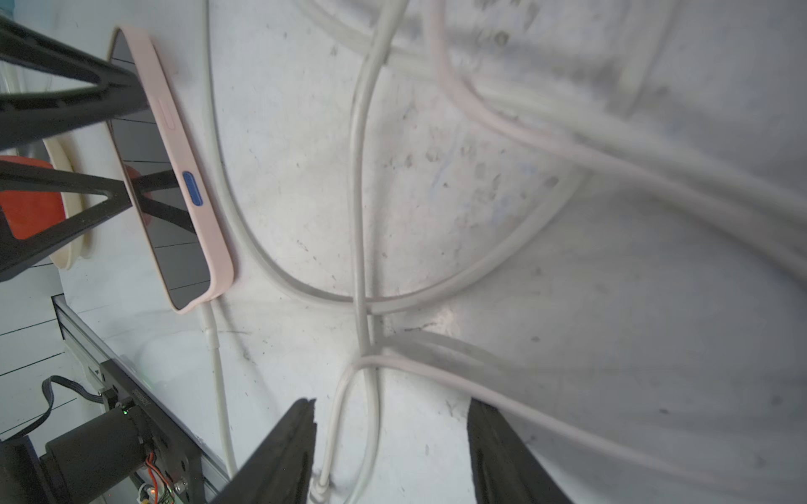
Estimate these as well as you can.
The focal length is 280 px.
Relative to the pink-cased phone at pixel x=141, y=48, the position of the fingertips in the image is lower.
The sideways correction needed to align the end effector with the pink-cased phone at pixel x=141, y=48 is 14.0 centimeters to the left.
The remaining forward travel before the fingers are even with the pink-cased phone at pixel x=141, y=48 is 12.3 centimeters.
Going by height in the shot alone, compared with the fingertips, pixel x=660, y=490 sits lower.
